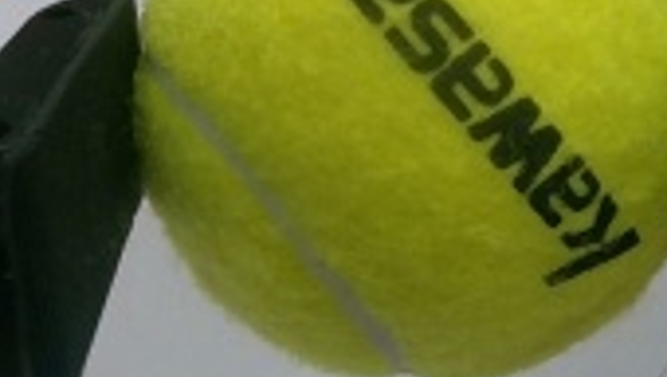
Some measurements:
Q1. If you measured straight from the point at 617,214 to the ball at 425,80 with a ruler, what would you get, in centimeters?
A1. Approx. 2.6 centimeters

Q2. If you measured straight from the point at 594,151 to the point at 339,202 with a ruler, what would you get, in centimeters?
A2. Approx. 2.8 centimeters

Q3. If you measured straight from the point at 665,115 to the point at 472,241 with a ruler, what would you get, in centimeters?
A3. Approx. 2.5 centimeters

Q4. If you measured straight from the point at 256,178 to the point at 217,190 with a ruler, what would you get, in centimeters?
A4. Approx. 0.6 centimeters

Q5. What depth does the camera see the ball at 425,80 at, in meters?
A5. Approx. 0.087 meters

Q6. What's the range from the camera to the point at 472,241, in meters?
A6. Approx. 0.091 meters

